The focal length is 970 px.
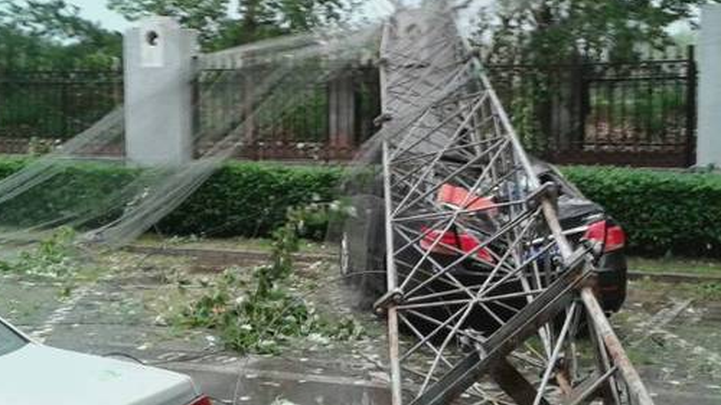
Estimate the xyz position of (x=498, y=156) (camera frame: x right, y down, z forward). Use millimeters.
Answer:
(920, -308, 6404)

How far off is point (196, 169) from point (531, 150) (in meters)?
5.29

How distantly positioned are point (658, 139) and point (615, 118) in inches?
24.7

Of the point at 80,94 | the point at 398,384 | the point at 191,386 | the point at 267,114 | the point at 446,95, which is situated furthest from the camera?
the point at 80,94

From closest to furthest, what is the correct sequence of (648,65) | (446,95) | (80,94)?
(446,95)
(648,65)
(80,94)

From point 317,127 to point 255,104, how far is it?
4.85m

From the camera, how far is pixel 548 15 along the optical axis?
42.3 feet

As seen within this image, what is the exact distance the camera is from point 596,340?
12.6 feet

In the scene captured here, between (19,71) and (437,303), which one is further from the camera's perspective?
(19,71)

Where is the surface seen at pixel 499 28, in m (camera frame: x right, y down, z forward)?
(1.47, -1.84, 10.11)

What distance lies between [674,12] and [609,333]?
12594mm

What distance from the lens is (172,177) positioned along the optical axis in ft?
30.0

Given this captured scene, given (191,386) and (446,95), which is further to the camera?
(446,95)

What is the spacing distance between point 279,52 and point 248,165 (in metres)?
4.59

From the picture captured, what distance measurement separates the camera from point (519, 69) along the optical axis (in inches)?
502

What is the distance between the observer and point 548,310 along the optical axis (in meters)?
3.98

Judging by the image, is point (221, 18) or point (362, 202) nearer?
point (362, 202)

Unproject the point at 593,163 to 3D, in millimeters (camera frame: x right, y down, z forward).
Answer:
(3113, -521, 12754)

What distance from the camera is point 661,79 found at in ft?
40.2

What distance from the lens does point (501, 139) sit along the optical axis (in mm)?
6391

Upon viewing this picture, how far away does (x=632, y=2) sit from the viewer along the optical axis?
572 inches

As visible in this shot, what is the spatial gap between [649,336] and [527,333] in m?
4.09

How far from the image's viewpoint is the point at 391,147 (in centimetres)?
713
